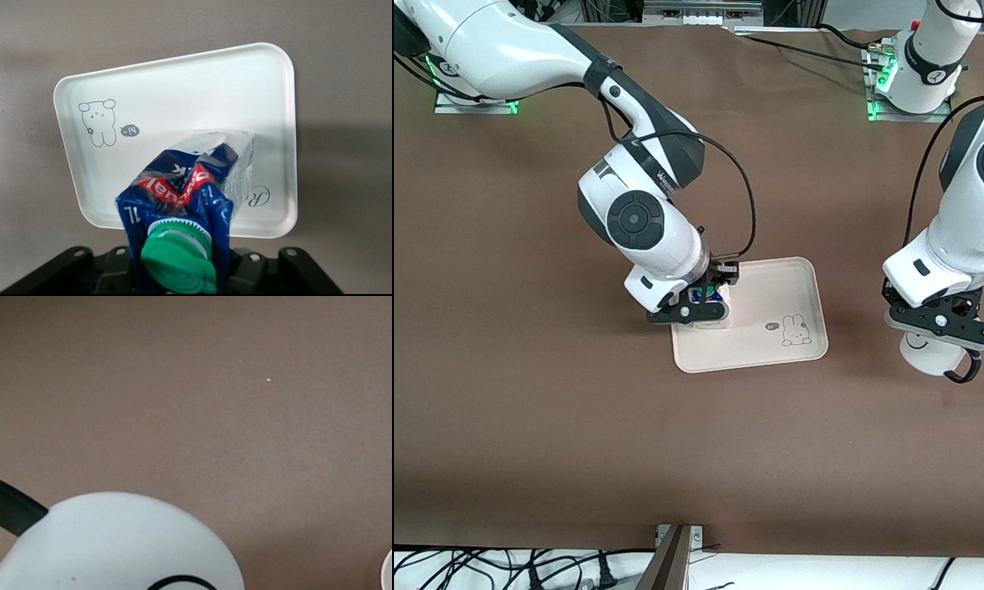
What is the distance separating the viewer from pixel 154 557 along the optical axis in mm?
149

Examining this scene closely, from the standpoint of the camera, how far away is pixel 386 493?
0.394 m

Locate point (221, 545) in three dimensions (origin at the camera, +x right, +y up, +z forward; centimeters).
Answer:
(0.9, -3.5, 17.1)

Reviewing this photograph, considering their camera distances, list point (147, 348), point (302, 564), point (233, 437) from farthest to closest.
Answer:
point (147, 348) → point (233, 437) → point (302, 564)

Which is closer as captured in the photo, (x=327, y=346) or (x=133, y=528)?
(x=133, y=528)

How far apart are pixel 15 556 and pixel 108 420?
1.026 ft

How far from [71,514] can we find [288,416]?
288 millimetres

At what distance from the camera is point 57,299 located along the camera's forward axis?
486 millimetres

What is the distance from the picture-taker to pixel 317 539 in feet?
1.322

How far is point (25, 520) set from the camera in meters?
0.165

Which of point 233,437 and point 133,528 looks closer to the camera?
point 133,528

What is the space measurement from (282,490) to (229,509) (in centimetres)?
4.7

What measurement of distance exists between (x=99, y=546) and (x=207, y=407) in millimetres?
301

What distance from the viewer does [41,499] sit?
46.6cm

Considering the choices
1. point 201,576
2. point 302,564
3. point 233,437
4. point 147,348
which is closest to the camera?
point 201,576

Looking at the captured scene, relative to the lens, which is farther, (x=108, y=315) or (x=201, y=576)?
(x=108, y=315)

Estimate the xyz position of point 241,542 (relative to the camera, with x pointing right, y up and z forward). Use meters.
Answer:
(0.038, -0.083, 0.418)

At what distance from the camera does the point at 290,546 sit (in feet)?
1.336

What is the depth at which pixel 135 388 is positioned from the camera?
45.7 centimetres

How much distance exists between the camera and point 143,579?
0.462ft

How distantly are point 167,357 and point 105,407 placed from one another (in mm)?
69

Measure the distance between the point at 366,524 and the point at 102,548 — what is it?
29.9cm

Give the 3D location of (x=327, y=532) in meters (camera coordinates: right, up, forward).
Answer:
(0.106, -0.072, 0.402)
